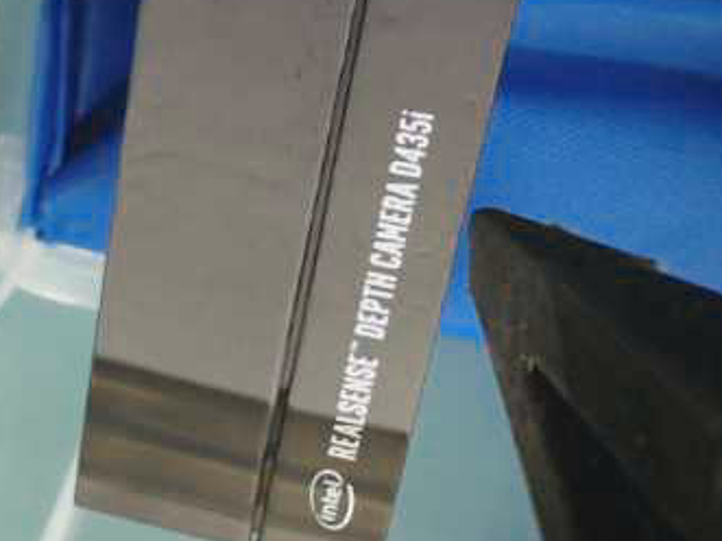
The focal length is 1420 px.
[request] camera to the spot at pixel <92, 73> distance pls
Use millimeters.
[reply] 290 millimeters
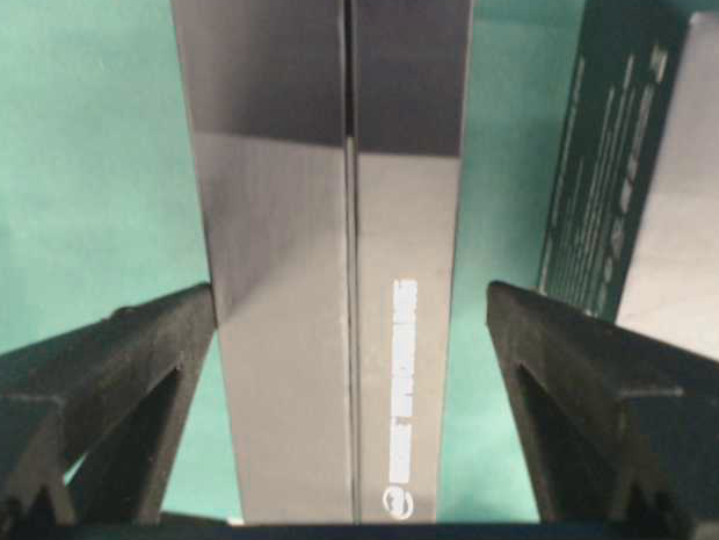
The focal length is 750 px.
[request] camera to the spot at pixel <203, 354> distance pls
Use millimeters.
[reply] 148 millimeters
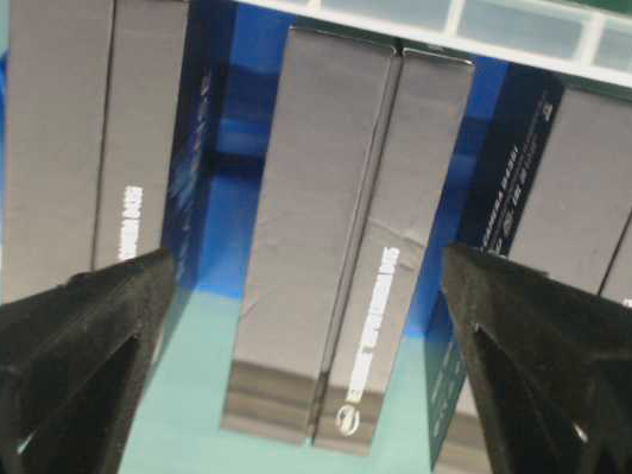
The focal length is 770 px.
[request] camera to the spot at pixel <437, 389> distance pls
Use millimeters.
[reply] 303 millimeters
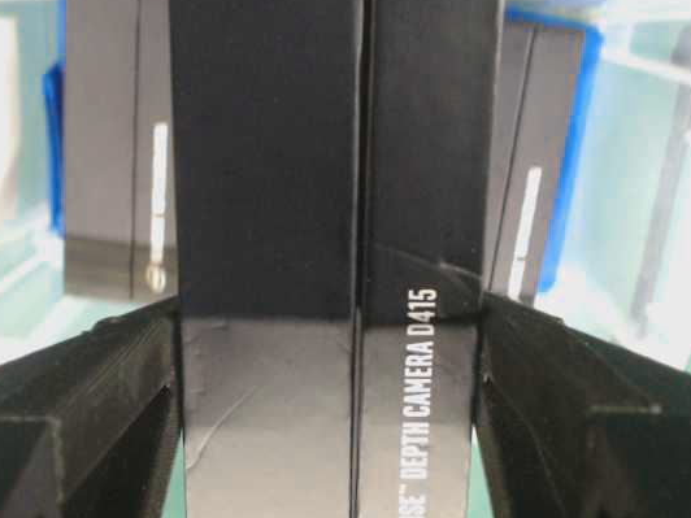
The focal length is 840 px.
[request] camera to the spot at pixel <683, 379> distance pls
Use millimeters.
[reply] 99 millimeters
